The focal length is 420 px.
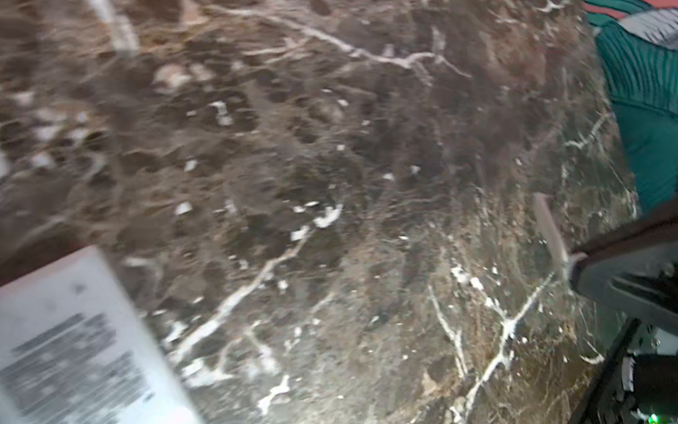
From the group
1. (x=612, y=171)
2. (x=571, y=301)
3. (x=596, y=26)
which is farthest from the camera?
(x=596, y=26)

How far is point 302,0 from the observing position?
10.55 inches

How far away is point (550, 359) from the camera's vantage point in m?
0.36

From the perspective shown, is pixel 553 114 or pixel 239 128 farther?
pixel 553 114

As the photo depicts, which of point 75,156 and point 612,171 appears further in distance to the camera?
point 612,171

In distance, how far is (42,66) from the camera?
0.19m

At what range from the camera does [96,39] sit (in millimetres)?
199

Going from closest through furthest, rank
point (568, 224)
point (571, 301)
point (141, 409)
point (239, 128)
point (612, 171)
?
point (141, 409)
point (239, 128)
point (571, 301)
point (568, 224)
point (612, 171)

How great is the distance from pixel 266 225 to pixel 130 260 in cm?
6.3

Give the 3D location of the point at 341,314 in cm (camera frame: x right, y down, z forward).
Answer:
(0.3, 5.6, 24.3)

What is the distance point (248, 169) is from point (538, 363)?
0.30 meters

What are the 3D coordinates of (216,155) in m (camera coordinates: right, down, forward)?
(-0.059, -0.026, 0.219)

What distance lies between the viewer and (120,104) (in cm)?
19.9

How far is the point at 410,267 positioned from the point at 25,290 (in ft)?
0.65

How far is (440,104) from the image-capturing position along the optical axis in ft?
1.09

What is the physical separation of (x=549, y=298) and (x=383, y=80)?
251 millimetres

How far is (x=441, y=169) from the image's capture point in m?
0.32

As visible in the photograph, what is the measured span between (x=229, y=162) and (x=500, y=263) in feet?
0.78

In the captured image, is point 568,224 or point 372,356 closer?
point 372,356

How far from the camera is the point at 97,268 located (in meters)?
0.17

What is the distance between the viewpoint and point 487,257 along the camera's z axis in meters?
0.33

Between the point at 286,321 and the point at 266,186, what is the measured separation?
0.221 feet

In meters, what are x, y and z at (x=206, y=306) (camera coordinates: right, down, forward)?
(-0.059, 0.041, 0.203)
